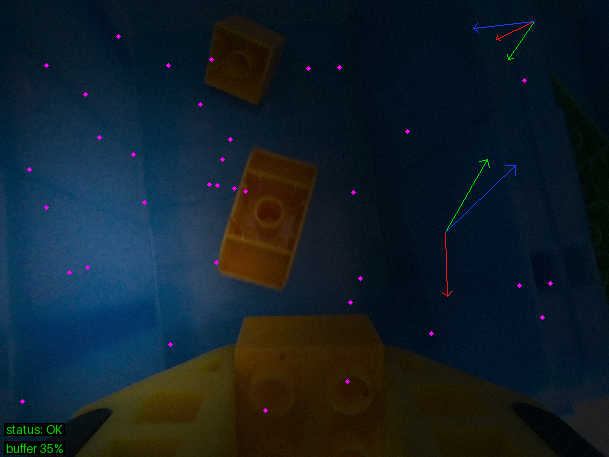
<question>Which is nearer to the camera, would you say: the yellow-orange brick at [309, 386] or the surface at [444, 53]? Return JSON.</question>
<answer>{"result": "yellow-orange brick at [309, 386]"}</answer>
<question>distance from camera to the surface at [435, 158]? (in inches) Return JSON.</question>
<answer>{"result_in": 5.6}</answer>
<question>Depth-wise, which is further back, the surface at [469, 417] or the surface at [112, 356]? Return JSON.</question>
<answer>{"result": "surface at [112, 356]"}</answer>
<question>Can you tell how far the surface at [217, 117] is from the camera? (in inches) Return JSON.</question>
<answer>{"result_in": 8.2}</answer>
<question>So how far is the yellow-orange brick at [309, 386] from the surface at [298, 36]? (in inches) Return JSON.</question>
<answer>{"result_in": 8.0}</answer>
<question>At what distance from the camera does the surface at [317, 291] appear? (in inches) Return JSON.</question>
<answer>{"result_in": 8.0}</answer>
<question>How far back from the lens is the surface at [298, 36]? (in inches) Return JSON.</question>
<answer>{"result_in": 8.6}</answer>
